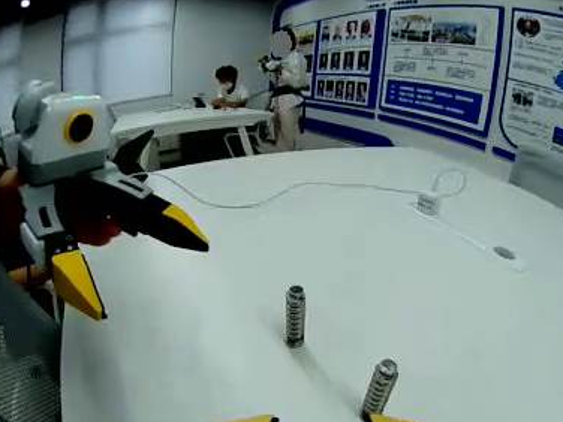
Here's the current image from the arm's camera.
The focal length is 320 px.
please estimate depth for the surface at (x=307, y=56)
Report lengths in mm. 3825
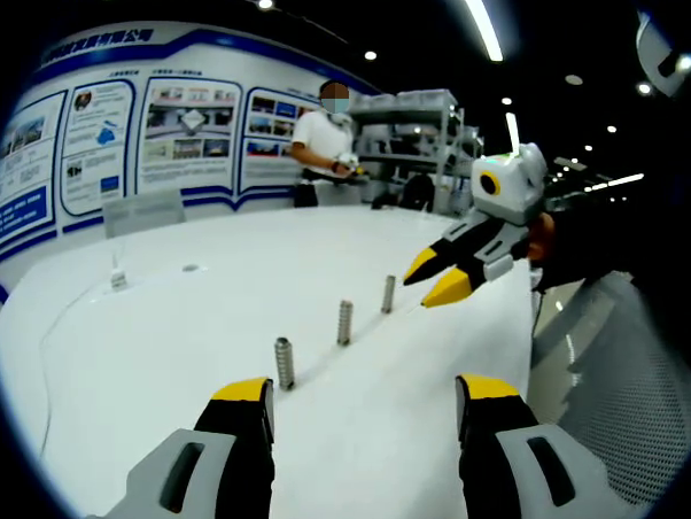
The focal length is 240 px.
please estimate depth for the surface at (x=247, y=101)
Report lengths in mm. 1856
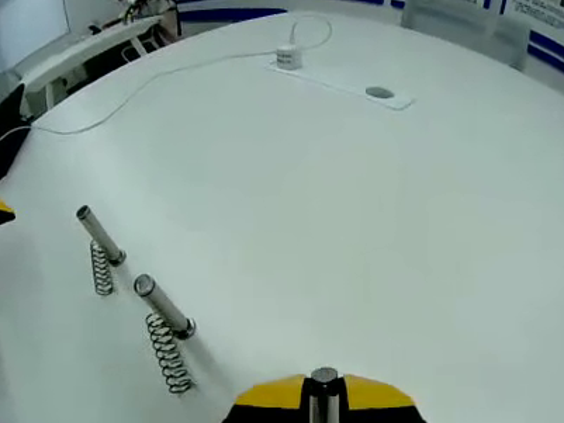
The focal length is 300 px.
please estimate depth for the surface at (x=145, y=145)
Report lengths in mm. 333
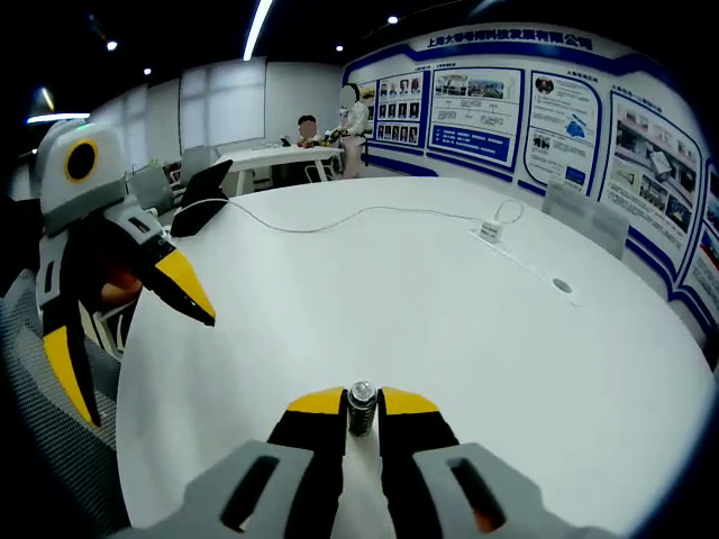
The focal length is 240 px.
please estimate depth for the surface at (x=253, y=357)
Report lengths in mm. 178
